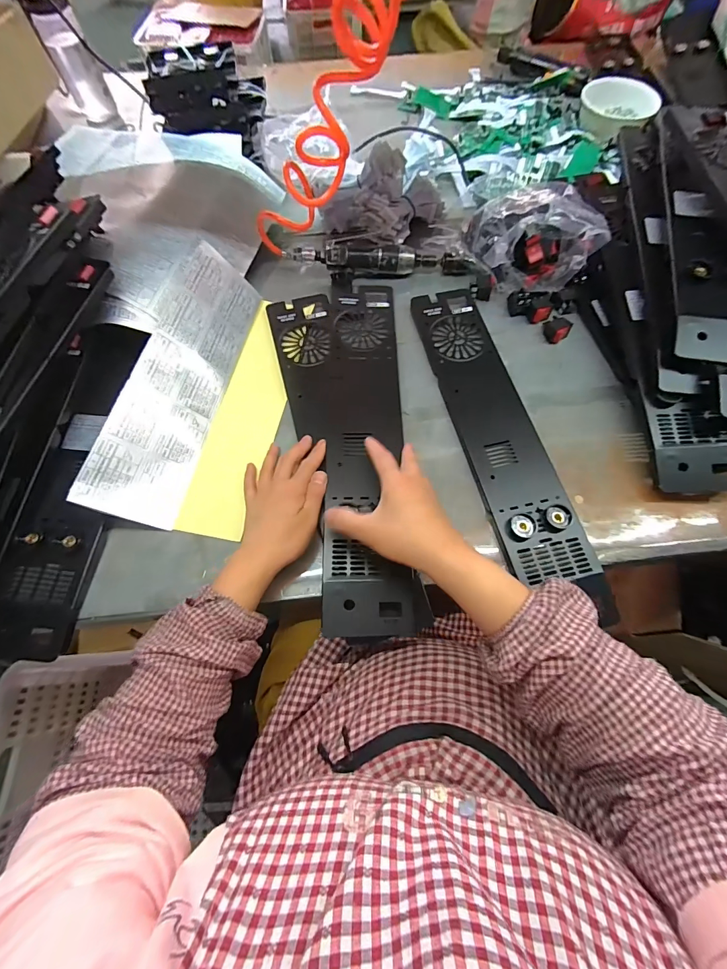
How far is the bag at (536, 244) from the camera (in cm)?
54.1
